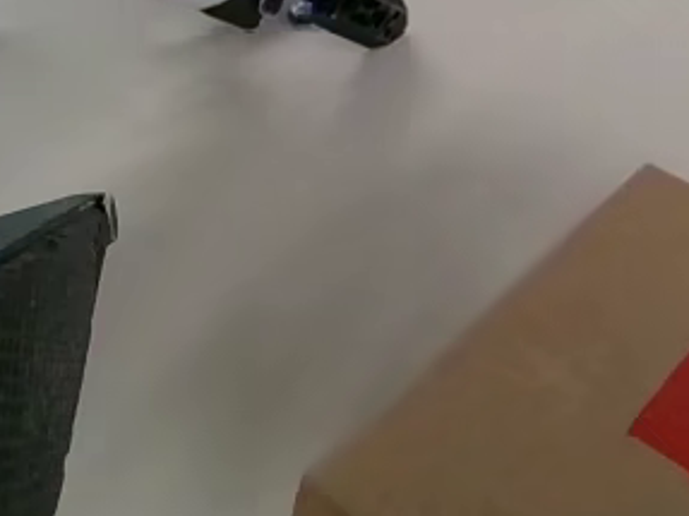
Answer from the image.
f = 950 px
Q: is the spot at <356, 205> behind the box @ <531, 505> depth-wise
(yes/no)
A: yes
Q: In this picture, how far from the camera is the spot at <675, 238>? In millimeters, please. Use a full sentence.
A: The distance from the camera to the spot at <675, 238> is 269 mm.
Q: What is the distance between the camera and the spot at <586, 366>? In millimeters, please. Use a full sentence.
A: Looking through the camera, the spot at <586, 366> is about 227 mm away.
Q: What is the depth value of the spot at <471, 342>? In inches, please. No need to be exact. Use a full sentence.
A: The camera is separated from the spot at <471, 342> by 9 in.
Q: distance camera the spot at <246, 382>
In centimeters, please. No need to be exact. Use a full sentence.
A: The spot at <246, 382> is at a depth of 29 cm.
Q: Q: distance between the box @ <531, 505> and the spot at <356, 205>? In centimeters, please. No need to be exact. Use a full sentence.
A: Going straight from the box @ <531, 505> to the spot at <356, 205> covers 17 cm.
